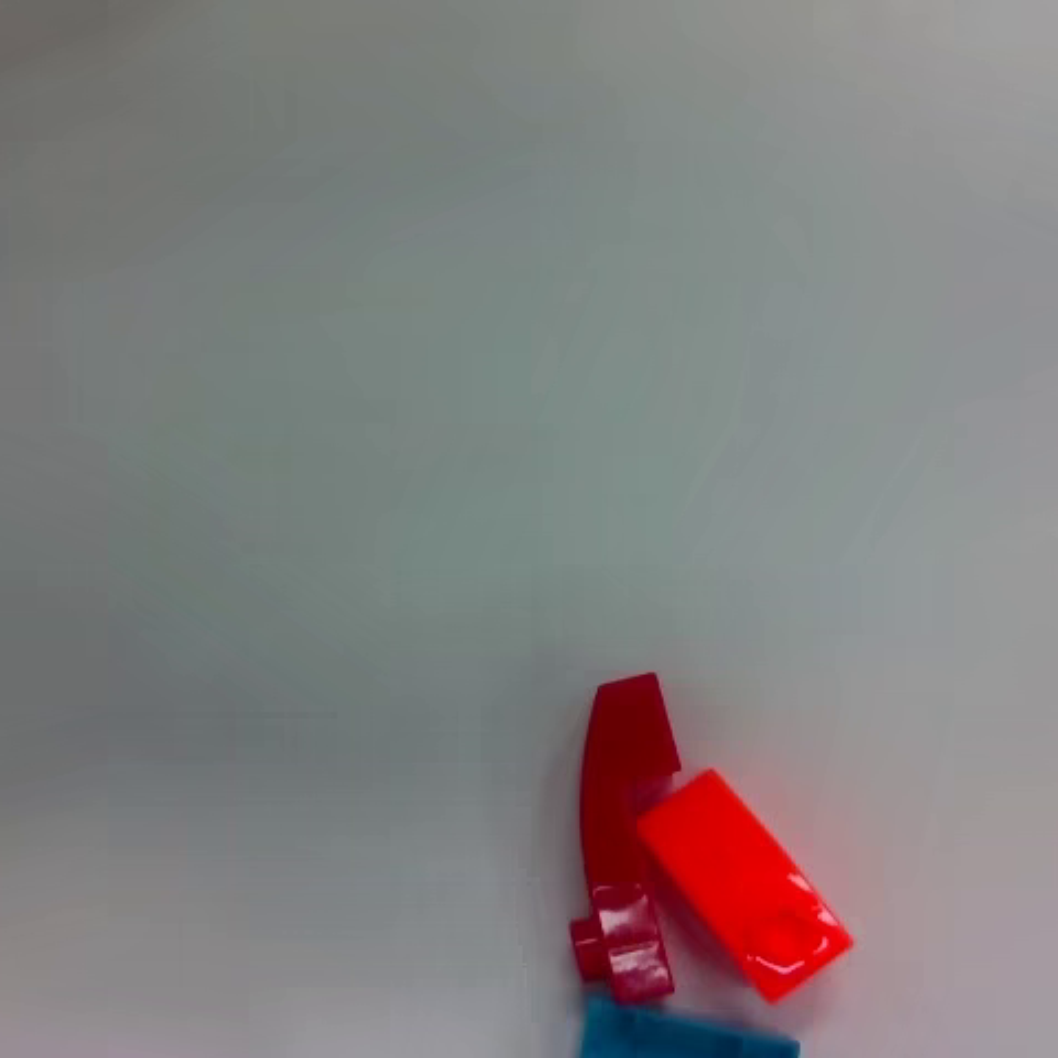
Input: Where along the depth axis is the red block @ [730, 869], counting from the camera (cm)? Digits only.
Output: 20.4
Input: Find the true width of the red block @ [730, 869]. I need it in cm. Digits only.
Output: 1.6
